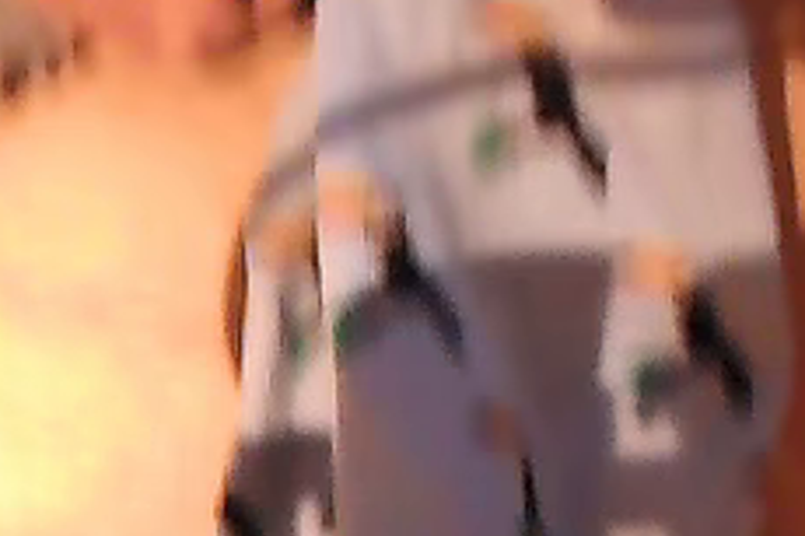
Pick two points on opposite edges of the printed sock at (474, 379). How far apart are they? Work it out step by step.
Physical size ≈ 8.5 cm
Edges: (239, 364), (787, 400)
Size in pixels = √((787 - 239)² + (400 - 364)²) = 549 px
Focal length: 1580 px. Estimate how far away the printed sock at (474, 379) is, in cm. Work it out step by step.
Distance = focal length · physical size / size in pixels = 1580 · 8.5 / 549 = 24.5 cm
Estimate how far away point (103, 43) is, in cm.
25.8
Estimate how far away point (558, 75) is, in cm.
23.2
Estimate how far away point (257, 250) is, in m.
0.252
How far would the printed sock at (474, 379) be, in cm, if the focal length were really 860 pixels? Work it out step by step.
Distance = focal length · physical size / size in pixels = 860 · 8.5 / 549 = 13.3 cm
